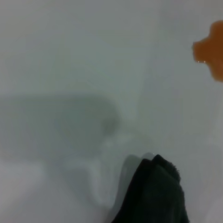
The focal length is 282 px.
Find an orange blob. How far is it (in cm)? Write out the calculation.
Position in the image: (217, 51)
Endpoints: (213, 23), (213, 77)
Span in the image = 77 - 23 = 54 px
Real span ~ 4.6 cm
Depth = focal length * real span / span in the image = 282 * 4.6 / 54 = 24.0 cm
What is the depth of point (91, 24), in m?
0.233
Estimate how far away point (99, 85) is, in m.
0.224
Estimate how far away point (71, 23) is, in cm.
23.3
